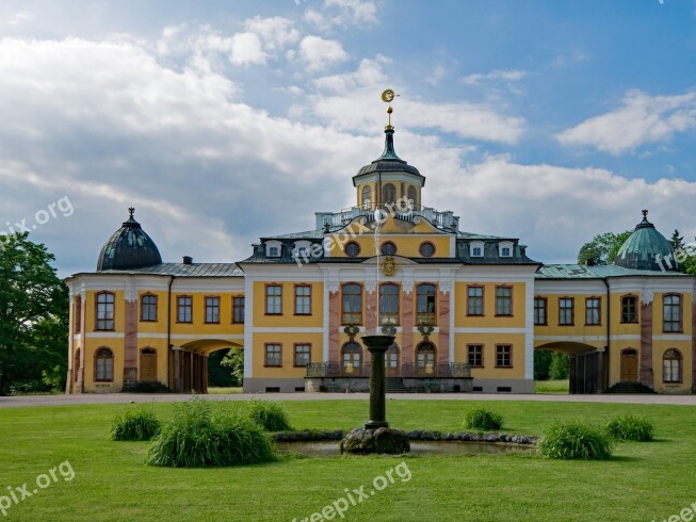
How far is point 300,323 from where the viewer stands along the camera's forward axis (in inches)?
1876

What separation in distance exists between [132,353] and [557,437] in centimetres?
3617

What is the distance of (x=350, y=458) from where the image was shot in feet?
49.4

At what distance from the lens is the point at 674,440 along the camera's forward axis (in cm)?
1818

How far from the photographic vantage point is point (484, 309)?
47157 mm

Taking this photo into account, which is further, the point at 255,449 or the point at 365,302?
the point at 365,302

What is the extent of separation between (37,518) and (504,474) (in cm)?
663

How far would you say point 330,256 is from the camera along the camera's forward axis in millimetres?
47657

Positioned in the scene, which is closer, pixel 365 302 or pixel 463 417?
pixel 463 417

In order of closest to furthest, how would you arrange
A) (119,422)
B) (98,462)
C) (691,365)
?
(98,462) → (119,422) → (691,365)

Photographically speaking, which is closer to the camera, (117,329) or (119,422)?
(119,422)

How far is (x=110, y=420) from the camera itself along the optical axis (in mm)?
23236

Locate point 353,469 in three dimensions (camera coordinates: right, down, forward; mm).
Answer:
(86, 3328, 13639)

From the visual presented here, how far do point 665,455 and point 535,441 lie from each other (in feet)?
9.53

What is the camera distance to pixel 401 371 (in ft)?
152

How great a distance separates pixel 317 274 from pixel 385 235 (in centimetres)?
435

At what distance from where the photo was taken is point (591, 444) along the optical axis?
48.6 feet

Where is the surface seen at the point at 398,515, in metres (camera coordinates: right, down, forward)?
(0.59, 2.99, 10.03)

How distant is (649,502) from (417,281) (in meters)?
36.2

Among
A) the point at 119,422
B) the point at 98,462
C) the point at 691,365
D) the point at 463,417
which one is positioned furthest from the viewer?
the point at 691,365

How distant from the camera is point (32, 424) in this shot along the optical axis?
72.1 ft

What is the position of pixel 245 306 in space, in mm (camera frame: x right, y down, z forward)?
(-5695, 2527, 47864)

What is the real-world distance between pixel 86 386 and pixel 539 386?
35.2 m
